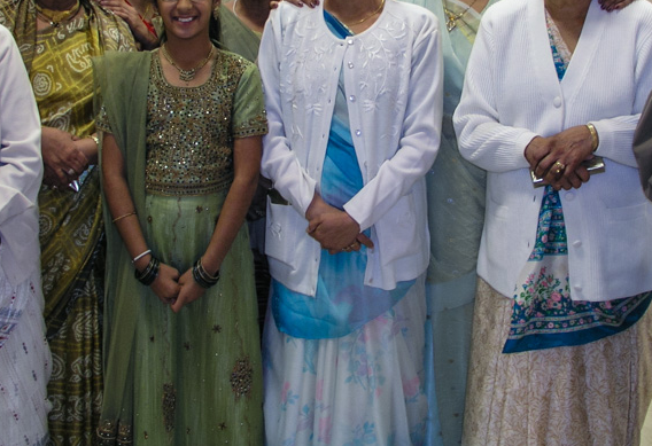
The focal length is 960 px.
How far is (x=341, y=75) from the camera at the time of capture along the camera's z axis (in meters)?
2.50

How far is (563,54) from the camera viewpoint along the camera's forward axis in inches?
95.9

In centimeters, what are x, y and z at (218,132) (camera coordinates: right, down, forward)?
(-28, -24, 250)

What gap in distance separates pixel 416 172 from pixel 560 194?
0.37m

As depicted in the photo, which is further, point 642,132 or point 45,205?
point 45,205

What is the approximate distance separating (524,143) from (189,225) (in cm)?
88

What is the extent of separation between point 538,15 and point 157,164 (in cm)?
106

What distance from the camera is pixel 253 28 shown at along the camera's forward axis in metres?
2.94

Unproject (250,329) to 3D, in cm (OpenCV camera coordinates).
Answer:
(-20, 29, 260)

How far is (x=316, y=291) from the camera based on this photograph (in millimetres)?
2545

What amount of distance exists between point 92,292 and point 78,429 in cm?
39

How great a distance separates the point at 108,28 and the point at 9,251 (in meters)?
0.72

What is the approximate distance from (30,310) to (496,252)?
1.21 meters

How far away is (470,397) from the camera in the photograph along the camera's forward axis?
2.65m

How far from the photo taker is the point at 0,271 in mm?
2429

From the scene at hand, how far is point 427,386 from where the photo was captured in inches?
109

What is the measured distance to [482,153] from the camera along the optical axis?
244cm

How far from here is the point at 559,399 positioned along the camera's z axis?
8.13 ft

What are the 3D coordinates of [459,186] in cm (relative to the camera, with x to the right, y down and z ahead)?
(38, -10, 272)
